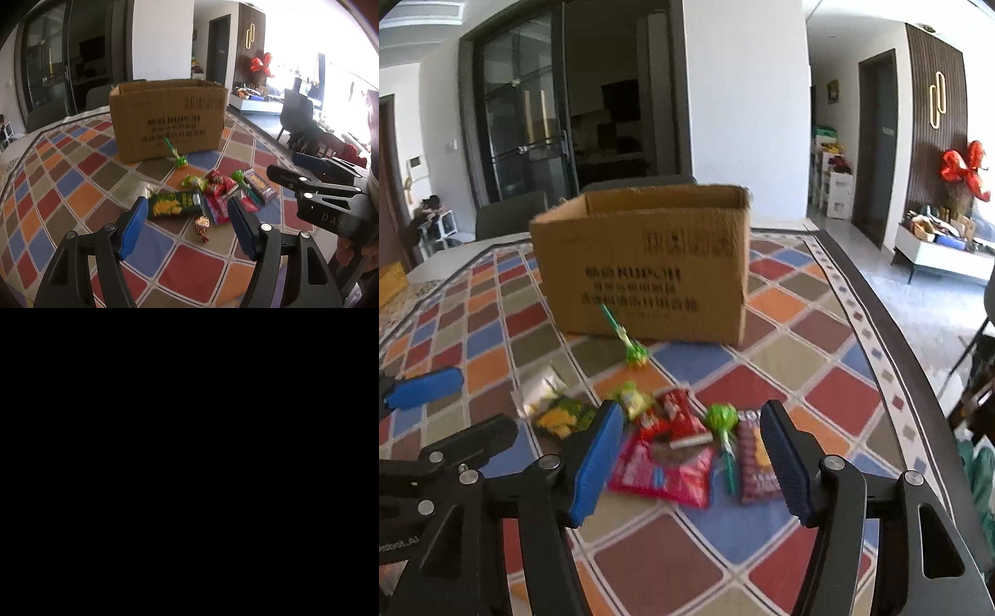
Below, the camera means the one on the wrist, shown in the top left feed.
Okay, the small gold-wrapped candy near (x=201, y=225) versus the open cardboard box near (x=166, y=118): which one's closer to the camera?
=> The small gold-wrapped candy is nearer.
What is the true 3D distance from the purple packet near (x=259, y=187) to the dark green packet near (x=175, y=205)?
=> Around 16.2 centimeters, point to point.
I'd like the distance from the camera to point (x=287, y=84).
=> It's 251.9 centimeters away.
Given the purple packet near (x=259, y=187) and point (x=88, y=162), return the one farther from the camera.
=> Point (x=88, y=162) is farther.
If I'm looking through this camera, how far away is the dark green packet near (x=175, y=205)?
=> 21.3 centimeters, roughly.
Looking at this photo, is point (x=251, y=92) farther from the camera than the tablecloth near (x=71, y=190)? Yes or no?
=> Yes
